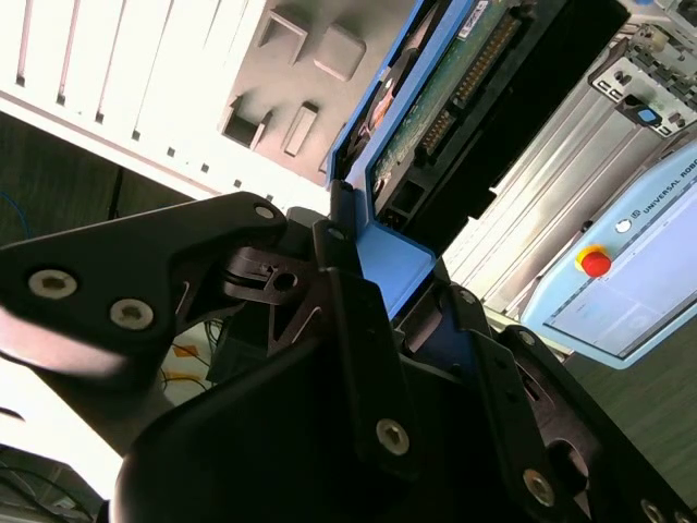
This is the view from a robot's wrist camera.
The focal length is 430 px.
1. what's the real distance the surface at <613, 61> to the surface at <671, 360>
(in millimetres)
That's roughly 1964 mm.
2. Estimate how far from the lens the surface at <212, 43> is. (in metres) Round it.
Roughly 0.42 m.
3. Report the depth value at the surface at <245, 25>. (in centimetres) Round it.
About 41 cm.
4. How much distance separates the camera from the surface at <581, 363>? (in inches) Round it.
70 in, roughly.
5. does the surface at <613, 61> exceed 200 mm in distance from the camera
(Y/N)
Y
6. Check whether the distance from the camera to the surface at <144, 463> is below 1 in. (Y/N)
N
